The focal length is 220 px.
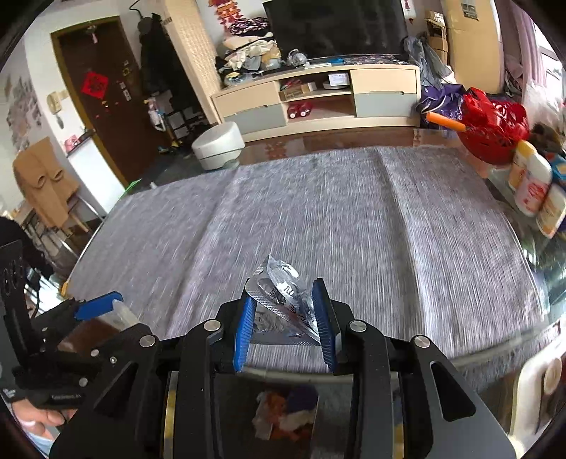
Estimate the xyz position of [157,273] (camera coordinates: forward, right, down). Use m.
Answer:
(0.329, -0.216, 0.072)

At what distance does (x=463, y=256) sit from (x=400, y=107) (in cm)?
142.7

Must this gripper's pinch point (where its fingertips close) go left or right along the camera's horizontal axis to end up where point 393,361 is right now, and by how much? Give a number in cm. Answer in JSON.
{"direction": "right", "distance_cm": 3.9}

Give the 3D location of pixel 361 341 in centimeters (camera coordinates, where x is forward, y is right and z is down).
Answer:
(6.6, 2.7, 3.8)

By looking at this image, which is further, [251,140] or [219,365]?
[251,140]

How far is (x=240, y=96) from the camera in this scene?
1.33 metres

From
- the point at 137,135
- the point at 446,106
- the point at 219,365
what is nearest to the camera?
the point at 219,365

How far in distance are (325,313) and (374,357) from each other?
0.03 m

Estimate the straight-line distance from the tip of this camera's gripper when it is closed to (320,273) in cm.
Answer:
13.7

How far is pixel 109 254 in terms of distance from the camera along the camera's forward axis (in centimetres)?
42.5

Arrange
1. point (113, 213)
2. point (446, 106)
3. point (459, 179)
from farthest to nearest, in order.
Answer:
point (446, 106) > point (113, 213) > point (459, 179)

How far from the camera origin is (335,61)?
1.18m

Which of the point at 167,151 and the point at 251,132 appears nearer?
the point at 251,132

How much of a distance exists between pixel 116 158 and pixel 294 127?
169.7cm

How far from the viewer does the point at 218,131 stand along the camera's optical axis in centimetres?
132.4

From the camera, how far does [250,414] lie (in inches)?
14.54

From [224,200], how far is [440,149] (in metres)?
0.48

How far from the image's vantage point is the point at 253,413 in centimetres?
38.1

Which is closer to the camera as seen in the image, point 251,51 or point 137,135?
point 251,51

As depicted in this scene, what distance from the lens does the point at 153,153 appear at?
2.04 m

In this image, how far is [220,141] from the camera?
121.7 cm

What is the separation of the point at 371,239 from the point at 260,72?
5.596ft

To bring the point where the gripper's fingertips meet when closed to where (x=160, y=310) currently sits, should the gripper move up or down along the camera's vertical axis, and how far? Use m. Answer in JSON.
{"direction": "down", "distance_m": 0.081}

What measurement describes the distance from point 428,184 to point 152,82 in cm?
221.8

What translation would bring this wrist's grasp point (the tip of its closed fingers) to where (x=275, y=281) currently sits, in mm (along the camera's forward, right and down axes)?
(-18, -5, -11)

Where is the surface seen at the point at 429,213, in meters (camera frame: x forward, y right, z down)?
(0.267, 0.215, -0.027)

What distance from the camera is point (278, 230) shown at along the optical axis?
324mm
